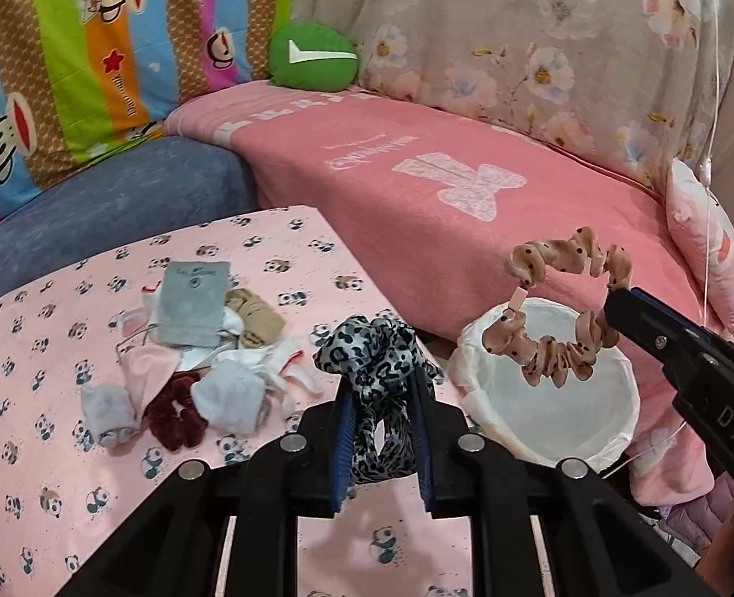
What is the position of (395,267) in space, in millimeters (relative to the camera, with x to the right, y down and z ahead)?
(51, -56, 602)

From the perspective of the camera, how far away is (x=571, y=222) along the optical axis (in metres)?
0.553

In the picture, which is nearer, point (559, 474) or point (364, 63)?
point (559, 474)

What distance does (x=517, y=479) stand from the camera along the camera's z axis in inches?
2.38

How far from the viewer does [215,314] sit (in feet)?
1.042

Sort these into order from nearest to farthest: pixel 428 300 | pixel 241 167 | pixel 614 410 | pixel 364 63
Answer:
1. pixel 614 410
2. pixel 428 300
3. pixel 241 167
4. pixel 364 63

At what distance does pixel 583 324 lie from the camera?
13.3 cm

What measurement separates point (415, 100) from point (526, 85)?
1.402 ft

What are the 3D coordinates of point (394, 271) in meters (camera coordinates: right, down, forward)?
(0.050, -0.048, 0.608)

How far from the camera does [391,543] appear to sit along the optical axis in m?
0.223

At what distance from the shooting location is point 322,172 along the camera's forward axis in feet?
1.986

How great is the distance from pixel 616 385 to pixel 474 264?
0.284 metres

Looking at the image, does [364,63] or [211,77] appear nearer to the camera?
[211,77]

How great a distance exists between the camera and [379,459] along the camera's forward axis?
11.1 cm

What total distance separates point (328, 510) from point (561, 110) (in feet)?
3.665

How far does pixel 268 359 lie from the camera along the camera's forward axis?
317mm

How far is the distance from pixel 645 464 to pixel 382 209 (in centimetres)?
67.4

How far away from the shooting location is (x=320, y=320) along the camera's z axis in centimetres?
38.8

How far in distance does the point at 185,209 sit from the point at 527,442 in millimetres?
841

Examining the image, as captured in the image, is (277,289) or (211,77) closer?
(277,289)

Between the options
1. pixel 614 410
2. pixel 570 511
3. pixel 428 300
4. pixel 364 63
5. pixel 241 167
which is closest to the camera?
pixel 570 511

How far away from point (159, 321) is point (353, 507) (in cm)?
25.6

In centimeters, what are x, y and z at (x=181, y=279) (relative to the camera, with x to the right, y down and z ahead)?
(-19.8, -2.0, 32.3)
